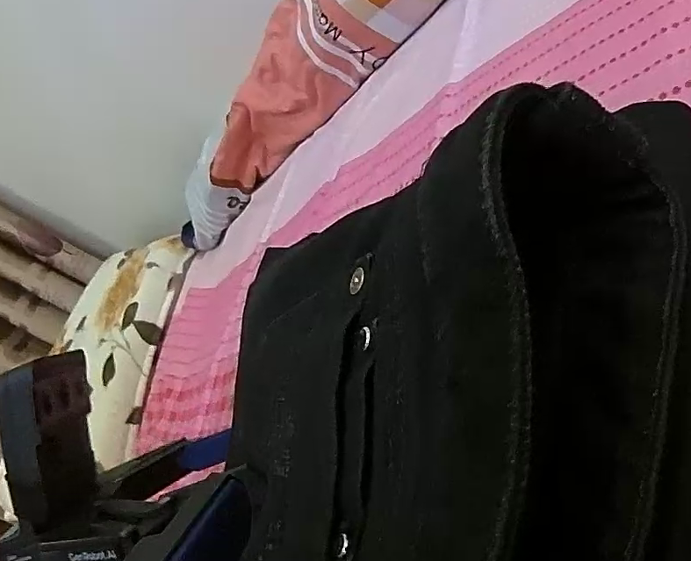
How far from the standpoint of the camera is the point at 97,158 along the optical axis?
944 millimetres

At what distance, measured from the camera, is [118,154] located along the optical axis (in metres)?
0.918

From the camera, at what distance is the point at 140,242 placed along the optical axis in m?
1.153

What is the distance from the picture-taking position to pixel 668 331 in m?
0.095

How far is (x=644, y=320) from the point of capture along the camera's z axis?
3.96 inches

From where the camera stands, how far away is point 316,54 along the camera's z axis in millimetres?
496

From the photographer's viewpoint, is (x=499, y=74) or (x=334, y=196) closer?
(x=499, y=74)

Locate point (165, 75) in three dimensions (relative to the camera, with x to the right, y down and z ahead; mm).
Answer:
(-281, -300, 740)

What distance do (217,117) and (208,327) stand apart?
357 mm

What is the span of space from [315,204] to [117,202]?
0.773 meters

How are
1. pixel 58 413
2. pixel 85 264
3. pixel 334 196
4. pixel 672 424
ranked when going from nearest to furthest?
1. pixel 672 424
2. pixel 58 413
3. pixel 334 196
4. pixel 85 264

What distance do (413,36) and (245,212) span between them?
343 mm

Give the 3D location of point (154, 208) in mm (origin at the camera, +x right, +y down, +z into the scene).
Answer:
(-386, -144, 1030)

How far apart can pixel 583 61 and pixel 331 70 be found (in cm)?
34.1

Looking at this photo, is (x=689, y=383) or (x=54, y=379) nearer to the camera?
(x=689, y=383)

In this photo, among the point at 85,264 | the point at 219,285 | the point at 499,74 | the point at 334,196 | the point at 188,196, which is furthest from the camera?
the point at 85,264

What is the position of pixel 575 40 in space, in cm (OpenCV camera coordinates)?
(9.9, -11.3, 21.6)

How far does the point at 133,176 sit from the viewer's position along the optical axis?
0.961 m

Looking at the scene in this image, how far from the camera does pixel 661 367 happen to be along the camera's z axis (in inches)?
3.65

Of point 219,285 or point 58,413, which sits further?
point 219,285

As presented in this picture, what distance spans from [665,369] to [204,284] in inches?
26.51

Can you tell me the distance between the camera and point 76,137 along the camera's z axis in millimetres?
908

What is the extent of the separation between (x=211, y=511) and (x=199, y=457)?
0.189 m
